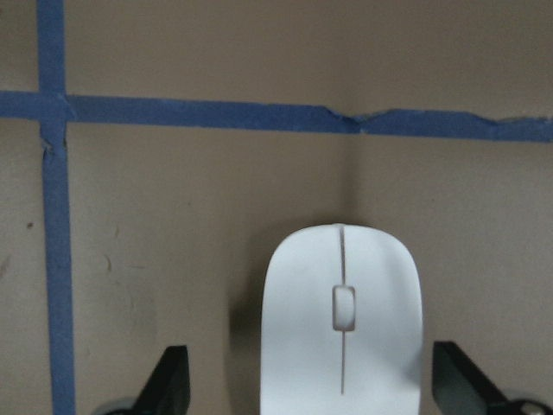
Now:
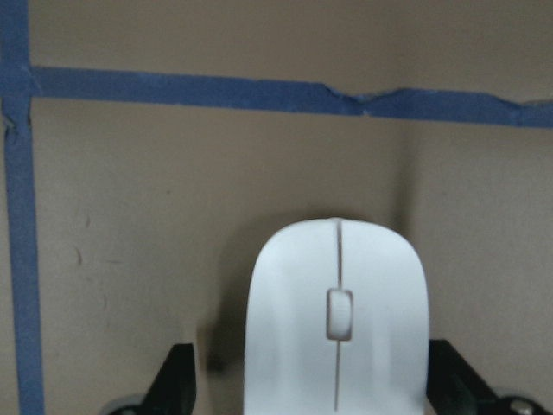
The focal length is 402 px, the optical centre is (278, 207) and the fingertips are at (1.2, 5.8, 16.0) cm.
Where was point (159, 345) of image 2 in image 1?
[181, 341]
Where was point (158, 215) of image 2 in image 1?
[180, 225]
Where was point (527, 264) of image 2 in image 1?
[508, 261]
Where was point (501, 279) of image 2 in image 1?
[486, 275]
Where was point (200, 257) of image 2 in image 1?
[217, 260]
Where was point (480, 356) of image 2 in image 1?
[470, 346]
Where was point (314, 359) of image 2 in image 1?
[323, 348]
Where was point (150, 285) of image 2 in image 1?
[173, 287]
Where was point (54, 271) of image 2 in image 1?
[86, 277]
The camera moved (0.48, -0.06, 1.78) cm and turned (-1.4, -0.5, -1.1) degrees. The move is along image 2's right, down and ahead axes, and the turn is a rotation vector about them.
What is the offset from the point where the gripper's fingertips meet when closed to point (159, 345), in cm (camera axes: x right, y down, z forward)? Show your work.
Match in image 1: (181, 341)
Lens distortion: small
With the camera's turn undone = (181, 341) rotated by (1.4, 0.5, 1.1) degrees = (183, 328)
Disparity in x = 183 - 159 = 24 px
Pixels from centre = 183 - 278 = -95 px
Depth = (focal length * move right - pixels from centre * move ahead) / disparity = (402 * 0.48 - (-95) * 1.78) / 24 = (192.96 - (-169.1)) / 24 = 362.06 / 24 = 15.1 cm
Right of the camera = (x - centre x) * depth / focal length = (159 - 278) * 15.1 / 402 = -4.5 cm
Down from the camera = (y - centre y) * depth / focal length = (345 - 207) * 15.1 / 402 = 5.2 cm
From the fingertips = (right, down, depth) - fingertips = (-4.5, 5.2, 15.1) - (1.2, 5.8, 16.0) = (-5.7, -0.6, -0.9) cm
Is that point where the fingertips would close? no
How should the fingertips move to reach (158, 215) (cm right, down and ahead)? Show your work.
Match in image 1: (180, 225)
Lens distortion: small
With the camera's turn undone = (180, 225) rotated by (1.4, 0.5, 1.1) degrees = (184, 213)
Disparity in x = 184 - 158 = 26 px
Pixels from centre = 184 - 278 = -94 px
Depth = (focal length * move right - pixels from centre * move ahead) / disparity = (402 * 0.48 - (-94) * 1.78) / 26 = (192.96 - (-167.32)) / 26 = 360.28 / 26 = 13.9 cm
Right of the camera = (x - centre x) * depth / focal length = (158 - 278) * 13.9 / 402 = -4.1 cm
Down from the camera = (y - centre y) * depth / focal length = (215 - 207) * 13.9 / 402 = 0.3 cm
From the fingertips = (right, down, depth) - fingertips = (-4.1, 0.3, 13.9) - (1.2, 5.8, 16.0) = (-5.3, -5.5, -2.1) cm
Is that point where the fingertips would close? no
